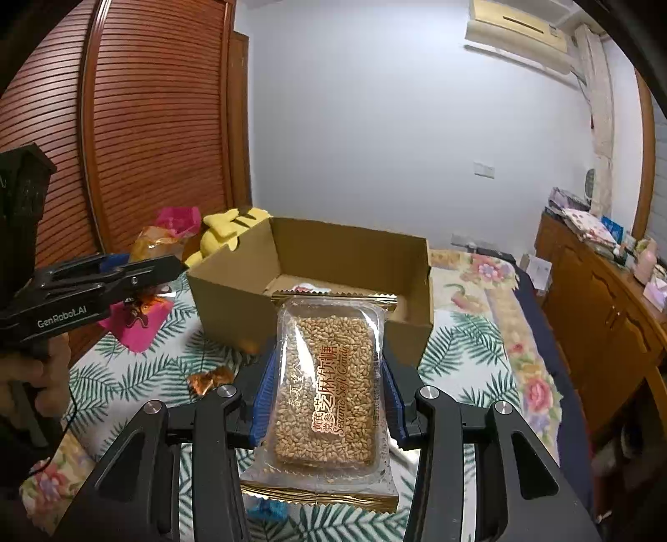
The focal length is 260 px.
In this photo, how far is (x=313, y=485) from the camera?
72 millimetres

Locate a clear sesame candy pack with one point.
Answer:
(329, 383)

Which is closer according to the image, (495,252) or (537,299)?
(537,299)

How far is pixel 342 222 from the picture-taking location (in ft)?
7.01

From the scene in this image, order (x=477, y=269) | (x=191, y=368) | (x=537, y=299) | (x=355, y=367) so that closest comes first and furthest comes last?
(x=355, y=367) → (x=191, y=368) → (x=477, y=269) → (x=537, y=299)

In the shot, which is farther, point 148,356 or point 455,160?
point 455,160

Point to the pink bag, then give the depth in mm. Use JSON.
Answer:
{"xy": [141, 321], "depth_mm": 132}

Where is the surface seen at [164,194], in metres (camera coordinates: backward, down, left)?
(-0.803, -0.312, 0.620)

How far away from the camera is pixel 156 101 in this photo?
1.998 ft

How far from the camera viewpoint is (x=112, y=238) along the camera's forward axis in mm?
618

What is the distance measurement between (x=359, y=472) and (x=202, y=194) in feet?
3.85

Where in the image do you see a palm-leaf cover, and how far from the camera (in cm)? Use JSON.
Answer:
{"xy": [467, 358], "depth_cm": 33.9}

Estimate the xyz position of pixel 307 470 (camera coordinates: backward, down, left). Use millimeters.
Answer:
(-77, 73, 7)

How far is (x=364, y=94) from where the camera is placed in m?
1.54

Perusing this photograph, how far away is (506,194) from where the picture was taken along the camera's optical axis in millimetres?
1561

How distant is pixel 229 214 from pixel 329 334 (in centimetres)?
112.2

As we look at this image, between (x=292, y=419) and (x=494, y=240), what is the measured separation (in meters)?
2.21

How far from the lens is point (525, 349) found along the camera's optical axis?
0.65m

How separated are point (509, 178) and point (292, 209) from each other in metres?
1.85

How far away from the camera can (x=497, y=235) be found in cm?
174.5
